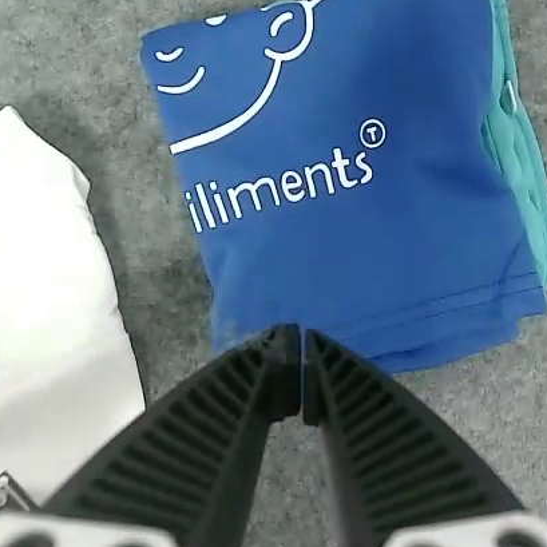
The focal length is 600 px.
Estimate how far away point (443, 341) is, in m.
0.27
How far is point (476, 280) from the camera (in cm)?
26.3
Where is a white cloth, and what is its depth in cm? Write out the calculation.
Pixel: (22, 376)
Edges: (22, 122), (22, 484)
Apparent size = 484 − 122 = 362 px
True size ≈ 16.8 cm
Depth = focal length × true size / apparent size = 600 × 16.8 / 362 = 27.8 cm
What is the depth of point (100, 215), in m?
0.29
